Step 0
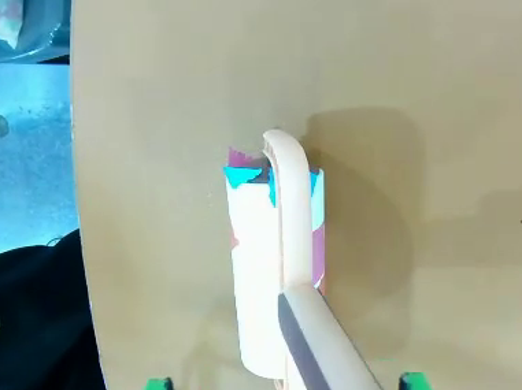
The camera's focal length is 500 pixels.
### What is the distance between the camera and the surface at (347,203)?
About 25.9 centimetres.

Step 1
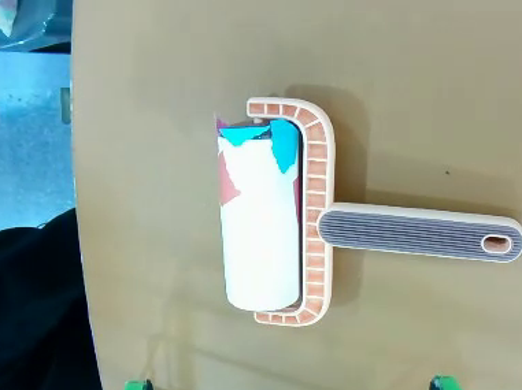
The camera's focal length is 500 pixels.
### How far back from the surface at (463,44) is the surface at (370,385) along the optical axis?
About 9.1 centimetres.

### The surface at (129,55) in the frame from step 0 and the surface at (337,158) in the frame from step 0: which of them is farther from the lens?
The surface at (129,55) in the frame from step 0.

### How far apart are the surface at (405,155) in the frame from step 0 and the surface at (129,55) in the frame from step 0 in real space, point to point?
About 18.2 centimetres.

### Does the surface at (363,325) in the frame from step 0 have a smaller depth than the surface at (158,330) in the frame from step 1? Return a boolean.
True

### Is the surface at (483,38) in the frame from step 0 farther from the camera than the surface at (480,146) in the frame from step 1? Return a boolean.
False

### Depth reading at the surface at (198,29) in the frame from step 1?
About 31.5 centimetres.

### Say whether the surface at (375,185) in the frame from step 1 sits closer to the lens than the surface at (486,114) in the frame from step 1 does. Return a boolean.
False

